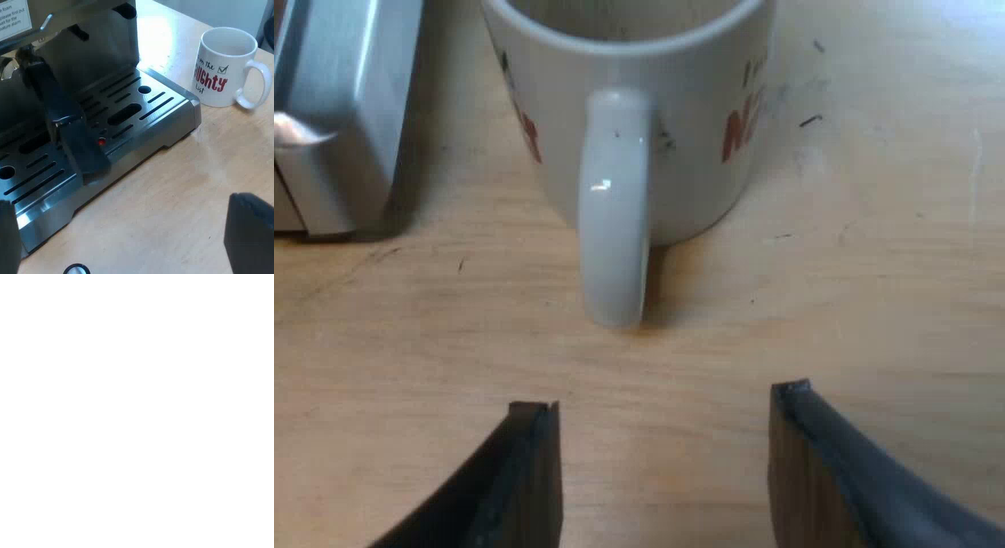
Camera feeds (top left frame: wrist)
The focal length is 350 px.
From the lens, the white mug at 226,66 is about 49 cm away.
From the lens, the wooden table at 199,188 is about 44 cm away.
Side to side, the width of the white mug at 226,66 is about 10 cm.
